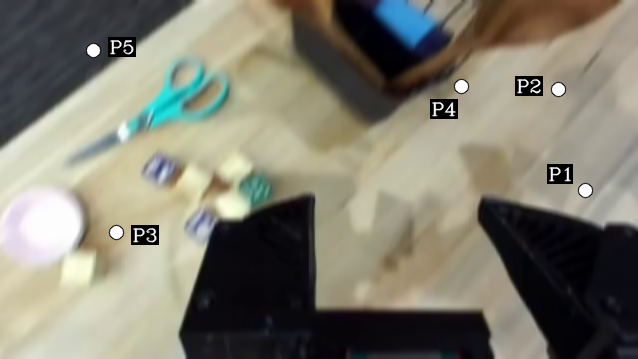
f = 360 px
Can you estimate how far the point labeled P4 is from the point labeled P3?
around 46.3 centimeters
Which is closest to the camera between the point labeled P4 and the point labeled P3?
the point labeled P3
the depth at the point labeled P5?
around 138.2 centimeters
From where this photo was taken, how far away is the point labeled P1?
around 46.9 centimeters
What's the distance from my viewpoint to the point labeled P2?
around 49.2 centimeters
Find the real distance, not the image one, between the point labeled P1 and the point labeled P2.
around 14.1 centimeters
